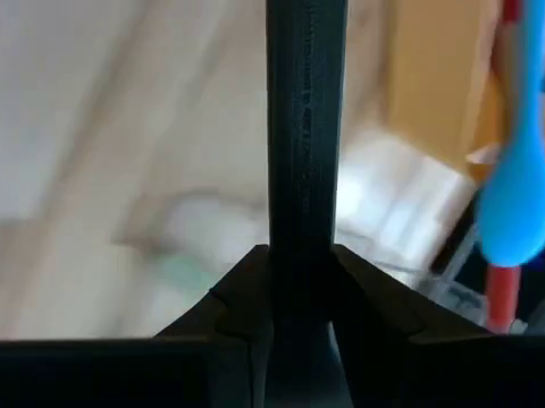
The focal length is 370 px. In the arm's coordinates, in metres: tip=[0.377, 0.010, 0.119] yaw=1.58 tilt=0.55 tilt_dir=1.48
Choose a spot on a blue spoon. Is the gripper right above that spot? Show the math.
Blue spoon: pixel (517, 211)
Where the gripper would land: (169, 154)
Gap right in the image ~ 0.205 m
Gap up in the image ~ -0.045 m
Image right, in the arm's axes = (cos(yaw), sin(yaw)) = (cos(1.58), sin(1.58)) = (-0.009, 1.000)
Image up, in the arm's axes = (-sin(yaw), cos(yaw)) = (-1.000, -0.009)
Move = gap right * image right + gap up * image up = 0.205 * (-0.009, 1.000) + (-0.045) * (-1.000, -0.009) = (0.043, 0.205) m
New position = tip + move = (0.377, 0.010) + (0.043, 0.205) = (0.420, 0.215) m
Distance to move = sqrt(0.043**2 + 0.205**2) = 0.209 m
Lined up (within 0.02 m)? 0.209 >= 0.02, so no
